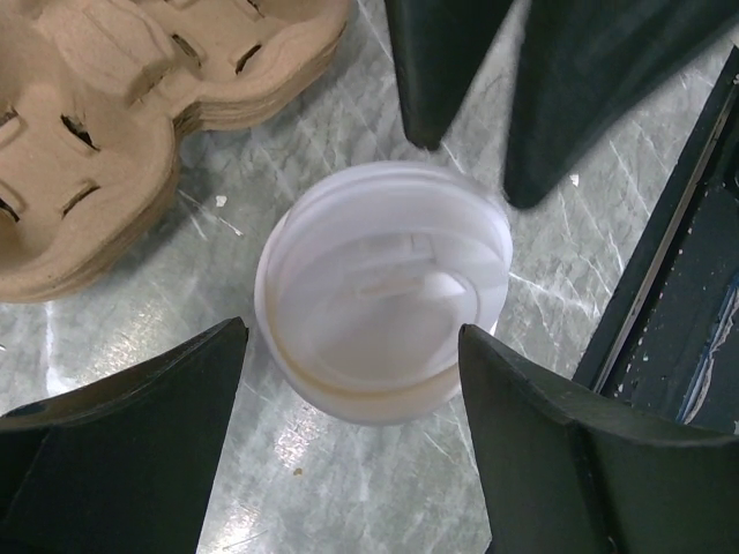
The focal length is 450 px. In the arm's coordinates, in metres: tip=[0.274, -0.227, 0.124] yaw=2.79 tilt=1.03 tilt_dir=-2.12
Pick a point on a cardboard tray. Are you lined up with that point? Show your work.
Cardboard tray: at (92, 139)
Where the gripper would land if lowered straight down: (350, 333)
Offset right in the picture ≈ -0.101 m
Offset up in the picture ≈ 0.086 m
Picture right, in the arm's axes = (cos(yaw), sin(yaw)) = (cos(2.79), sin(2.79)) = (-0.939, 0.344)
Picture up, in the arm's axes = (-sin(yaw), cos(yaw)) = (-0.344, -0.939)
Move = offset right · picture right + offset up · picture up = -0.101 · (-0.939, 0.344) + 0.086 · (-0.344, -0.939) = (0.065, -0.115) m
New position = tip + move = (0.274, -0.227) + (0.065, -0.115) = (0.339, -0.342) m
Length of the move = √(0.065² + (-0.115)²) = 0.132 m
Lined up (within 0.02 m)? 0.132 ≥ 0.02, so no
